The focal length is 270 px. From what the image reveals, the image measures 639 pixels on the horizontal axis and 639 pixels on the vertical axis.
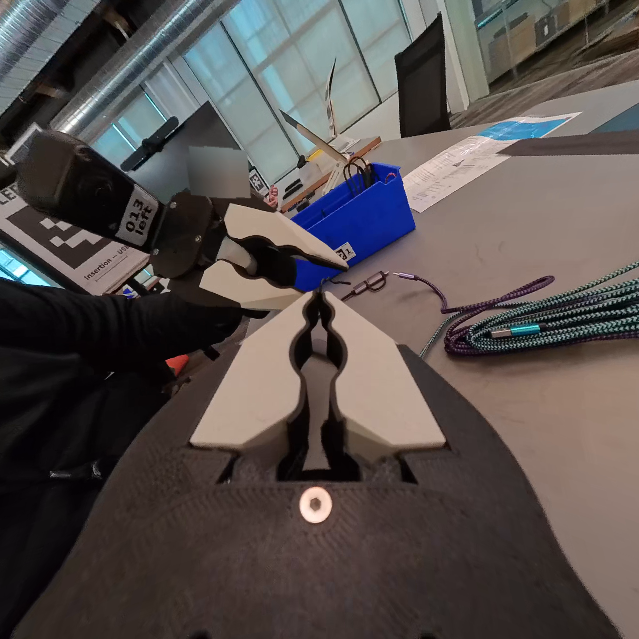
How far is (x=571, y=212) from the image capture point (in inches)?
11.13

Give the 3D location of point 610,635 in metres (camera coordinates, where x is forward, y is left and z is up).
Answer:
(0.039, -0.043, -0.046)

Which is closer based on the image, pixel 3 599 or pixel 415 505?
pixel 415 505

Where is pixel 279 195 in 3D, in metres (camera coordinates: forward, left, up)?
(4.578, 0.685, 2.123)

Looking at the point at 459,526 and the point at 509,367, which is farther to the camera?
the point at 509,367

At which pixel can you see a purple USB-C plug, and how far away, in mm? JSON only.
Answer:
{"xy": [402, 275], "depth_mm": 323}

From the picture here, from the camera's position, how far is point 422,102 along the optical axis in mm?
1343

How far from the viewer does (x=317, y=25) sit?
12.469ft

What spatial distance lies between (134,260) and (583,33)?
5762 millimetres

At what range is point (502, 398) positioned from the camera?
0.614 ft

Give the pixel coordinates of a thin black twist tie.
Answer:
(330, 280)

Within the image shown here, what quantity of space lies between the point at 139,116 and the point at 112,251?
16.163ft

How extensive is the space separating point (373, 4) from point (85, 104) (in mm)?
4117

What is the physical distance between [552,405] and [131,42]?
5.109 m

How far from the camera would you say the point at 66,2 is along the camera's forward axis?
213.7 centimetres

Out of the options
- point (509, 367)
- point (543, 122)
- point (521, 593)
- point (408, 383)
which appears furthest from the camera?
point (543, 122)

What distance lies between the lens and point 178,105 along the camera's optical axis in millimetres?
3969

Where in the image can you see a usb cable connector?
(369,285)

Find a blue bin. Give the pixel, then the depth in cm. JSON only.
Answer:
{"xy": [363, 214], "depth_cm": 43.5}

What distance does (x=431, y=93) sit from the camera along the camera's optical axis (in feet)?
4.129

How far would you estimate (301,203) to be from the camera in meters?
1.419
